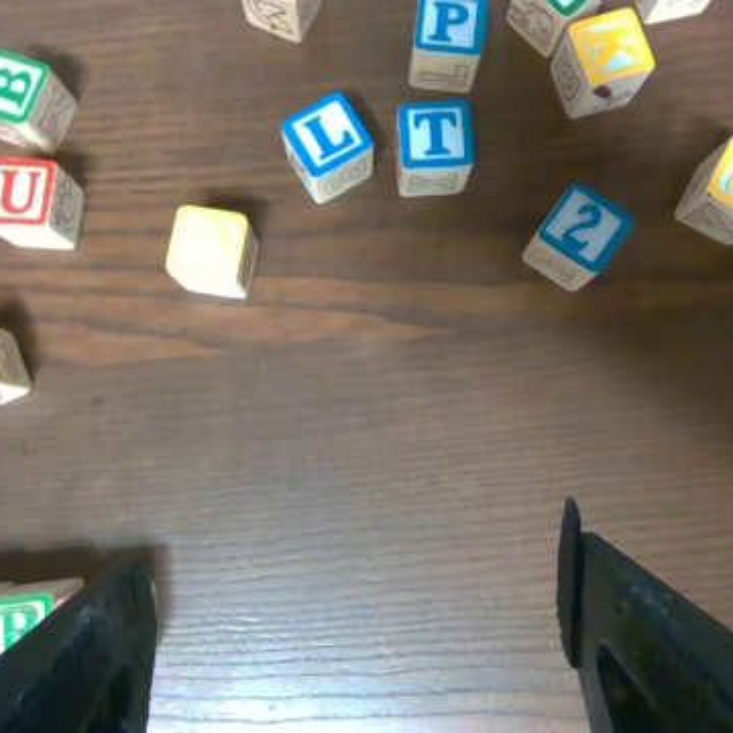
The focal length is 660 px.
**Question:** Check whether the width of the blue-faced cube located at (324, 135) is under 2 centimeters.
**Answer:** No.

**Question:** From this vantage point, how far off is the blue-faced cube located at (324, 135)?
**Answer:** 27.9 centimeters.

